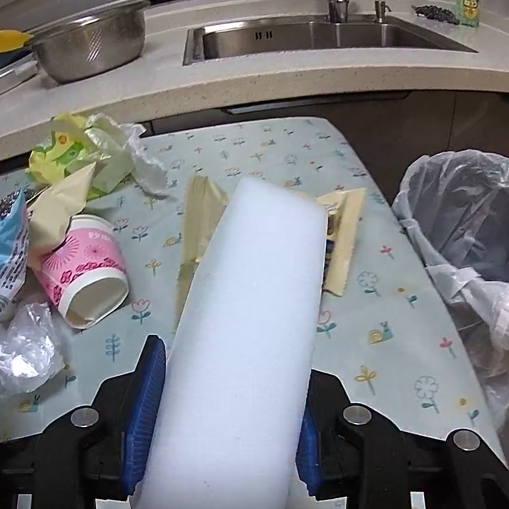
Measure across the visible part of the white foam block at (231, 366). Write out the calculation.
True size ≈ 3.5 cm
Opposite edges: (171, 350), (307, 386)
Apparent size = sqrt((307 - 171)^2 + (386 - 350)^2) = 141 px
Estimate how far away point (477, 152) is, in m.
0.354
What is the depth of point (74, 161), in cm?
38.1
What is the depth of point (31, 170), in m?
0.423
